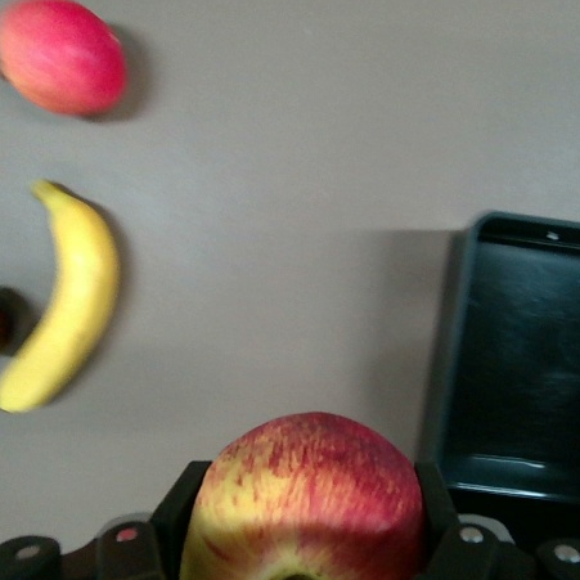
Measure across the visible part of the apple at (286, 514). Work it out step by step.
Actual size ≈ 6.0 cm
Opposite edges: (190, 514), (423, 514)
Size in the image = 423 - 190 = 233 px
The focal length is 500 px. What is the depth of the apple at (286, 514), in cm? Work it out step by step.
Depth = focal length · actual size / size in the image = 500 · 6.0 / 233 = 12.9 cm
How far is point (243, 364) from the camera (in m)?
0.42
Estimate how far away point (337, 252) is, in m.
0.41
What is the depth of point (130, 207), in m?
0.40
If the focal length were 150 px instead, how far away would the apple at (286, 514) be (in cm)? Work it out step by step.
Depth = focal length · actual size / size in the image = 150 · 6.0 / 233 = 3.9 cm
